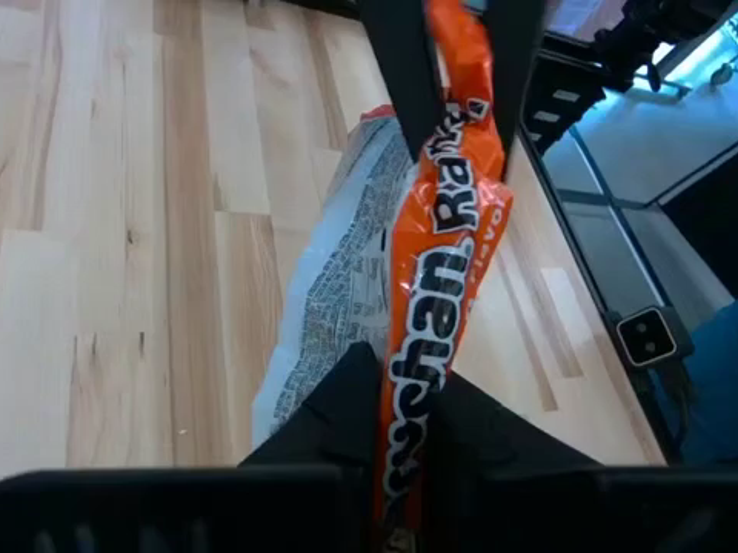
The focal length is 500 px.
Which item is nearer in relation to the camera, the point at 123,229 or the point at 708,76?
the point at 123,229

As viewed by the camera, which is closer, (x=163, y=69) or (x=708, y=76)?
(x=163, y=69)

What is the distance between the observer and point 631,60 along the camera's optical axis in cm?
79.5

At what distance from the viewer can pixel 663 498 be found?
36mm

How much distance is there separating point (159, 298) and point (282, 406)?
23.2 centimetres

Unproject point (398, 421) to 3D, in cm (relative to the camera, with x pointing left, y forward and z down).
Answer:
(-0.5, 7.9, 2.3)

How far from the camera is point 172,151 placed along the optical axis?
38.5 centimetres

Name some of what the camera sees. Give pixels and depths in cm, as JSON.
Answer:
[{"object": "orange packet", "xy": [420, 377], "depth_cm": 8.0}]

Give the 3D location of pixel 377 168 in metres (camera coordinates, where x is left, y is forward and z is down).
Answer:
(-0.002, 0.124, -0.027)

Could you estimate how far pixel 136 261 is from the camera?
0.324 m

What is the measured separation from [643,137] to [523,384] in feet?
10.613

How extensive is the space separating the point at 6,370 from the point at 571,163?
2709 millimetres

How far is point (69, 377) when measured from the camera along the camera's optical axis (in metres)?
0.271

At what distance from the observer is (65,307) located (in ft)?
0.948

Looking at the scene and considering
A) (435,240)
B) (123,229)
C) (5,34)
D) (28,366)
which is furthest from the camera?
(5,34)

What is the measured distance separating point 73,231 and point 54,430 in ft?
0.430

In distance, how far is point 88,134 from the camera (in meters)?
0.359

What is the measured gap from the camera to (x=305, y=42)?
535 mm
